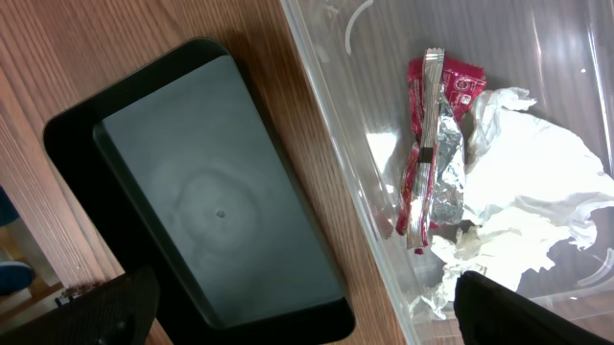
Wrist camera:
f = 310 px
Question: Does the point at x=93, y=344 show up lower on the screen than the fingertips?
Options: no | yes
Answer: yes

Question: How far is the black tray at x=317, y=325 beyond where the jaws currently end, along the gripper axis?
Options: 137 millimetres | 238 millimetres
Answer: 137 millimetres

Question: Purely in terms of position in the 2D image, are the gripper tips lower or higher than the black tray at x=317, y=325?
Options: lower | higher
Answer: higher

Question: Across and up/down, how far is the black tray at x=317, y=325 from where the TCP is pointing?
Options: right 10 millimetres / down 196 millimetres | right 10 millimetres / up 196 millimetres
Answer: right 10 millimetres / down 196 millimetres

